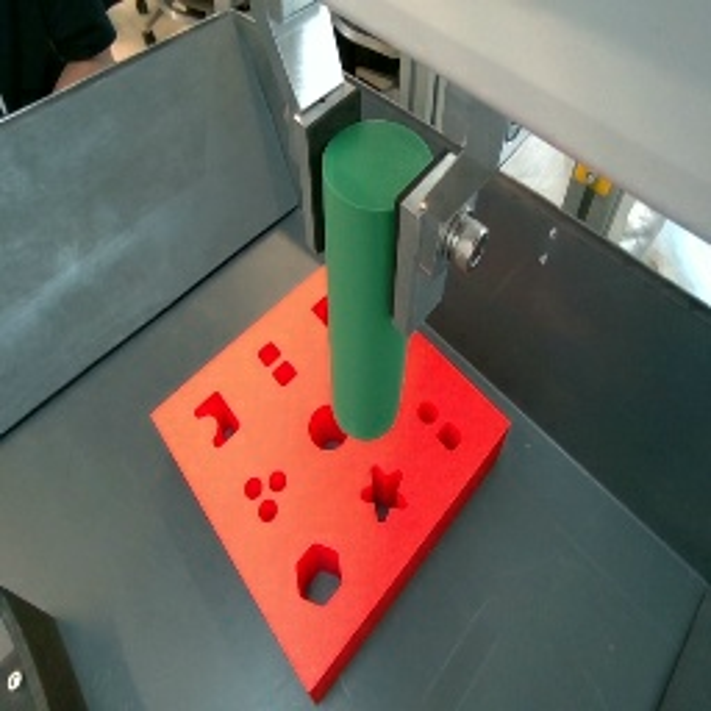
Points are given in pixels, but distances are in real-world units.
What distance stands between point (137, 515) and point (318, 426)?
18.0 cm

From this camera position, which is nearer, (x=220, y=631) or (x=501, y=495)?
(x=220, y=631)

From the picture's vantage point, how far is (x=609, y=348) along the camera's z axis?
14.03 inches

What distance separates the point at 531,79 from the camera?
0.068 metres

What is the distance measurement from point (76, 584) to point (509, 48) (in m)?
0.442

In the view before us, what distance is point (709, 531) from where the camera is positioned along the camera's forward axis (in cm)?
34.2

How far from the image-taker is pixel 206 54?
1.803ft

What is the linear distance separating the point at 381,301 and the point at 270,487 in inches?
10.06

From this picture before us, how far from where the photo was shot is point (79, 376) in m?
0.481

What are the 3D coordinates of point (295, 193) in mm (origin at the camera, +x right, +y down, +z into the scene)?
(-71, -168, 597)

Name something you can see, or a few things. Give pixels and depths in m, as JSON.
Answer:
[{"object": "green peg", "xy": [370, 293], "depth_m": 0.135}, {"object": "red block", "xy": [281, 501], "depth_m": 0.350}]

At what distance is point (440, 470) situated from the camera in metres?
0.358

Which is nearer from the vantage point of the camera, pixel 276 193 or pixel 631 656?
pixel 631 656

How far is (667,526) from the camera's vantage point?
0.365 metres

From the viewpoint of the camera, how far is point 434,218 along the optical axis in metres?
0.107

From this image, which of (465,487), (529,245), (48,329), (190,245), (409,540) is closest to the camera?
(409,540)

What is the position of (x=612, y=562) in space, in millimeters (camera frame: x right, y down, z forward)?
(226, 133, 366)

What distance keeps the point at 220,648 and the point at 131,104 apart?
1.514 ft
